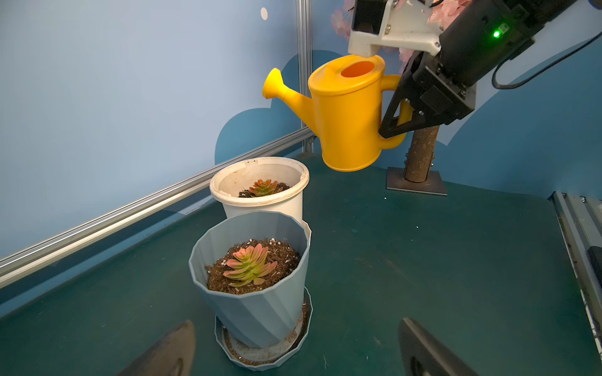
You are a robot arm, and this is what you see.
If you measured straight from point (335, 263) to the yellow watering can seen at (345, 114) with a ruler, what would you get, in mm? 234
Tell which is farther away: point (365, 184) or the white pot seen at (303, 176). point (365, 184)
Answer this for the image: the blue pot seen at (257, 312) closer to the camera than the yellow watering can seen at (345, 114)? Yes
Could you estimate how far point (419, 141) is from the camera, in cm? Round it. 53
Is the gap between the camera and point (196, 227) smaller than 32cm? No
